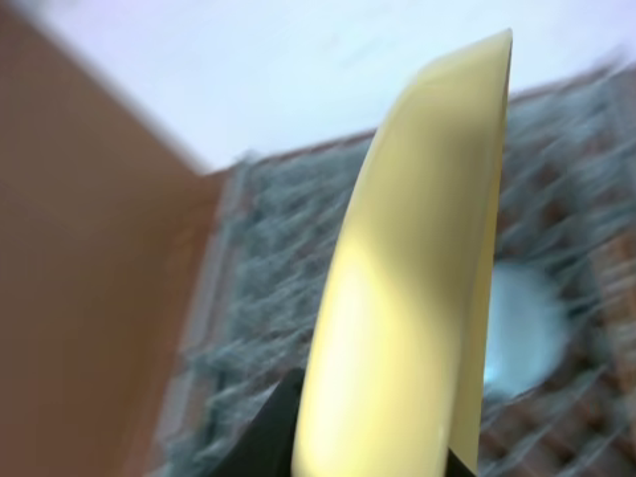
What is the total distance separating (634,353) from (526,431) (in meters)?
0.115

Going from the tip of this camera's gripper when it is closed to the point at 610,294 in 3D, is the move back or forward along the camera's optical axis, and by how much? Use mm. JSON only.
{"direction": "forward", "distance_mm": 294}

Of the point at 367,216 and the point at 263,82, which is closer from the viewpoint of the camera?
the point at 367,216

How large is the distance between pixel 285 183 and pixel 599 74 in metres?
0.434

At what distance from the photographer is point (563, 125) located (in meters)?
0.492

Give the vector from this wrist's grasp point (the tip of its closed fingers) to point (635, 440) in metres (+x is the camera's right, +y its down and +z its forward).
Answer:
(0.253, 0.129, 0.238)

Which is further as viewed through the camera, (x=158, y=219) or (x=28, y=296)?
(x=158, y=219)

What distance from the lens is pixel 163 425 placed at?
0.607 m

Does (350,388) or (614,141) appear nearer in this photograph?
(350,388)

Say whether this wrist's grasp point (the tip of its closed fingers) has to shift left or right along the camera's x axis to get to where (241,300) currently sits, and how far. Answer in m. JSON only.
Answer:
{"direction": "left", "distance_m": 0.101}

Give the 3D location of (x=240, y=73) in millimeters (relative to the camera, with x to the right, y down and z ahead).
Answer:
(-114, -243, 638)

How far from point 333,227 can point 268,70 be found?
0.252 m

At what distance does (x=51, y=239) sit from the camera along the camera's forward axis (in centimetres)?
56.3

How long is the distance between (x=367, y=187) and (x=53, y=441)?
2.042 feet

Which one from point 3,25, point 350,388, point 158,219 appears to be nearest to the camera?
point 350,388

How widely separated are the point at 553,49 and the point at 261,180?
16.81 inches

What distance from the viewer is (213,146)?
78.9cm

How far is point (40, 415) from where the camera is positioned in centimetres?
52.5

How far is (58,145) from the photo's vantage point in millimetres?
589

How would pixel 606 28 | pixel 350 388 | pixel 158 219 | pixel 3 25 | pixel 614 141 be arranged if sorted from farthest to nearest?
pixel 158 219
pixel 3 25
pixel 606 28
pixel 614 141
pixel 350 388

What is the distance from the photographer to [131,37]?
24.14 inches

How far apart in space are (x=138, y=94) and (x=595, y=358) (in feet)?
2.345

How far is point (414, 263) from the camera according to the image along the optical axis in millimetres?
66

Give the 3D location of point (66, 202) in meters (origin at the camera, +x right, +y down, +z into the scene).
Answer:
(-0.336, -0.049, 0.587)

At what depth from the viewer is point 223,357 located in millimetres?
526

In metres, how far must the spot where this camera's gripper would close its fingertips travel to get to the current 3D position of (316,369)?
0.032

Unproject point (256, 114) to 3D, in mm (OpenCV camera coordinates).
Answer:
(-100, -202, 706)
